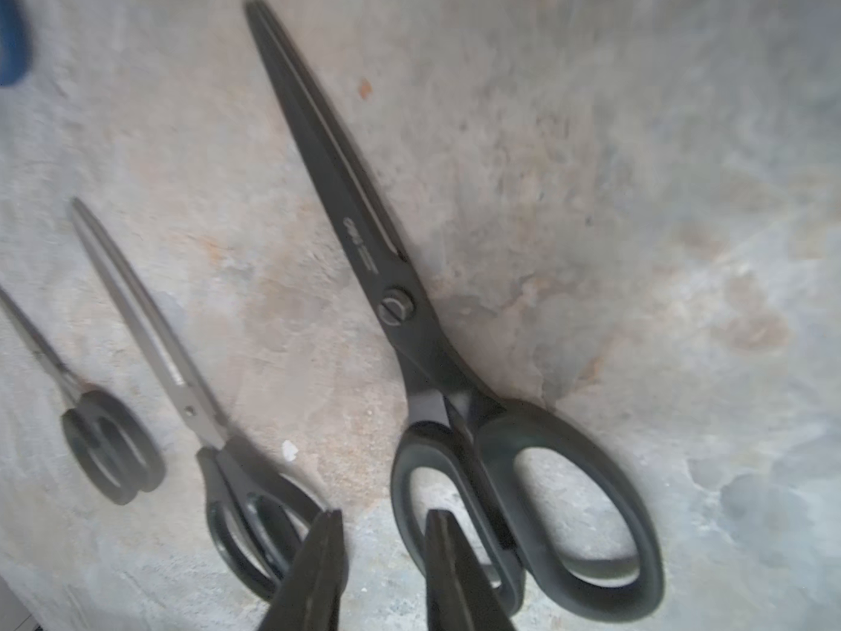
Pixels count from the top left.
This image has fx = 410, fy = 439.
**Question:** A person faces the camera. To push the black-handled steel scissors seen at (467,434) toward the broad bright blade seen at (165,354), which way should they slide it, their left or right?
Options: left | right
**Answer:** right

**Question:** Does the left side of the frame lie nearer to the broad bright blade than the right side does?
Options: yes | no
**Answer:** yes

